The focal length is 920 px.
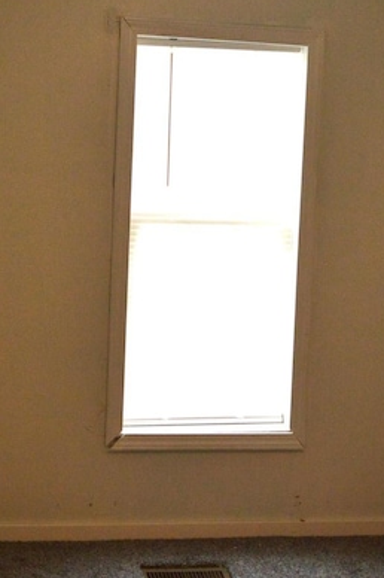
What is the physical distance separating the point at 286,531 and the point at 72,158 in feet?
5.63

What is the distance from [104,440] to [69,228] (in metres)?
0.83

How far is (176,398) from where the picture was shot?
3.71m

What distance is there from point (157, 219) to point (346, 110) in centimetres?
85

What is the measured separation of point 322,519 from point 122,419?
0.92 metres

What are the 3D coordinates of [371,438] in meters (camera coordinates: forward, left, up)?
(3.84, -0.72, -0.60)

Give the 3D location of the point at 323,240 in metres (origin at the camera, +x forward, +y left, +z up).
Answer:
(3.67, -0.52, 0.20)

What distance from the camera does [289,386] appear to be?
3726 mm

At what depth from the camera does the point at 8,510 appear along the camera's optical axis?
3590 mm

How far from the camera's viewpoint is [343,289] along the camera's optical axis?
3.72 m

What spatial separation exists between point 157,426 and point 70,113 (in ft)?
4.17

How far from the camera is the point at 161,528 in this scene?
3.70 metres

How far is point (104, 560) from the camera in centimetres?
349

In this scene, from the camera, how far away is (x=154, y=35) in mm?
3414

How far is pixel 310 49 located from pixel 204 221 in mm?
776

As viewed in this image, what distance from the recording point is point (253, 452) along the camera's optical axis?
3.73m

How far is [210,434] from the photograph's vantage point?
145 inches

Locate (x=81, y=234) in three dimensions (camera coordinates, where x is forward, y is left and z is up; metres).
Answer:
(3.48, 0.42, 0.21)
